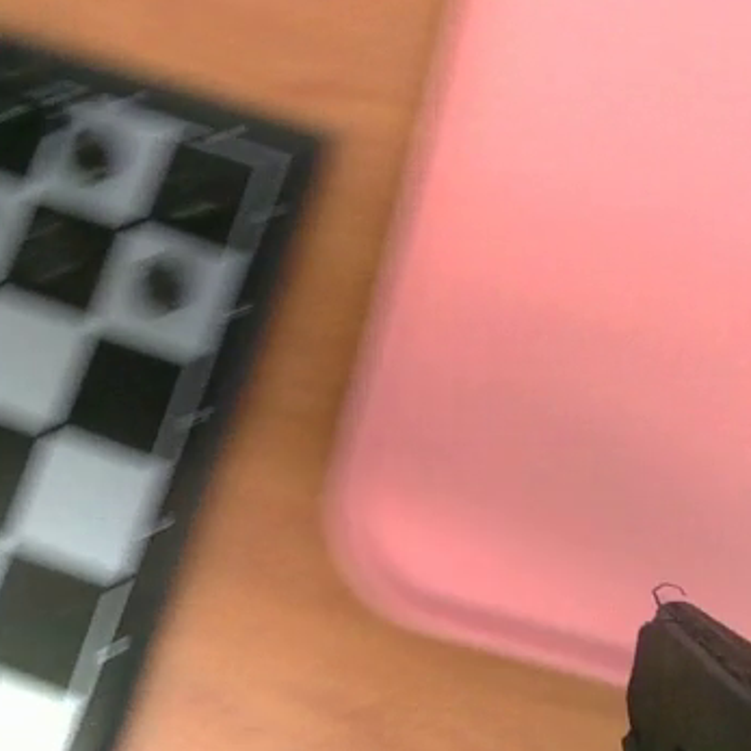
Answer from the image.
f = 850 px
Seen from the wrist camera, the pink tray at <672, 345> is offset from the fingertips by 114 millimetres right.
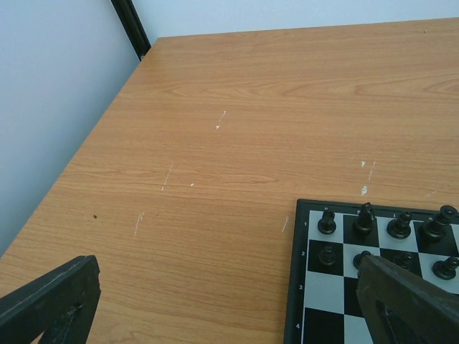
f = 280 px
Seen from the wrist camera, the board at <324, 313> is offset from the fingertips by 80 millimetres right.
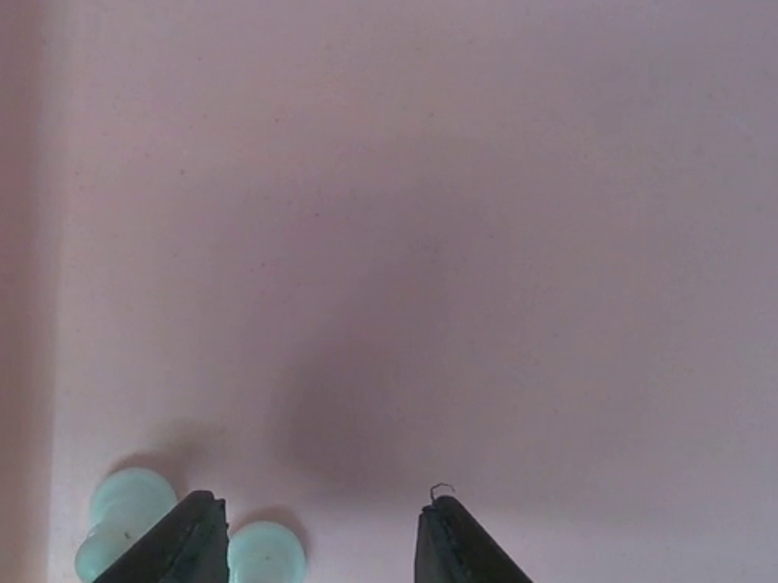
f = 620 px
Seen from the wrist camera, the pink tray at <354, 223> is offset from the fingertips by 4 millimetres right.
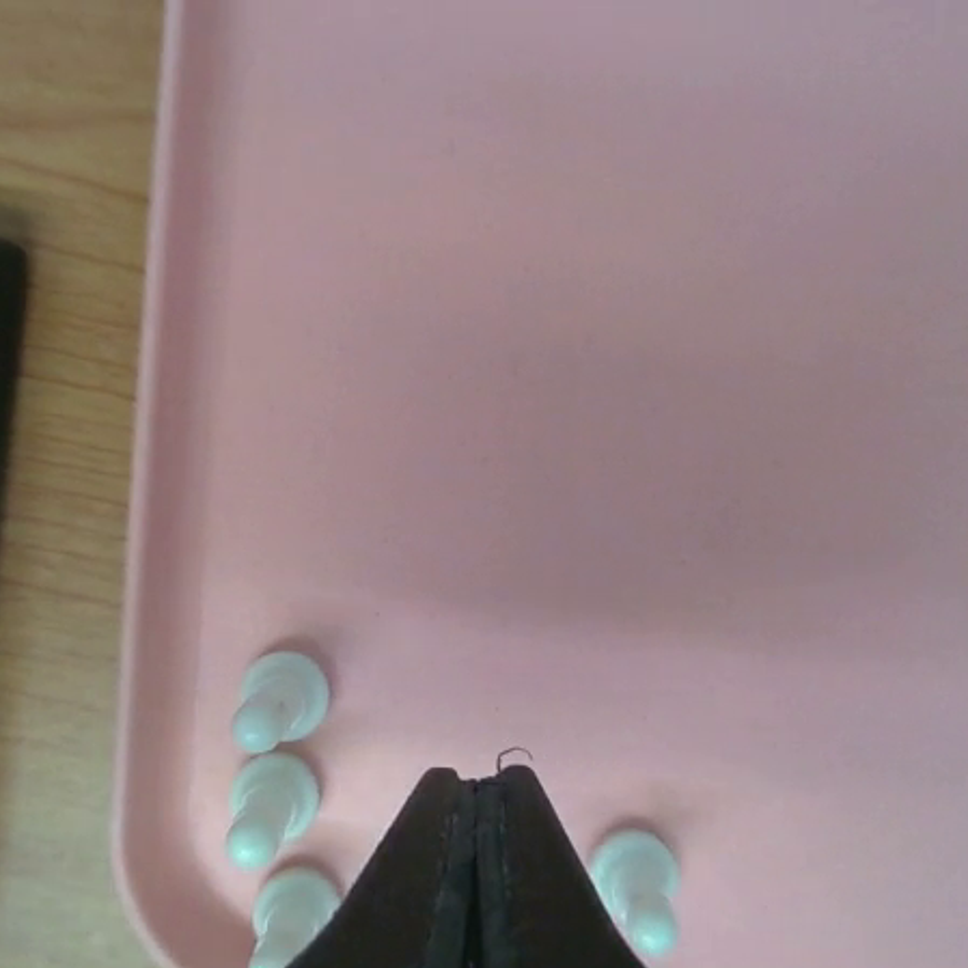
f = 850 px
Seen from the wrist camera, the white pawn at <634, 872> is offset from the fingertips by 27 millimetres right.
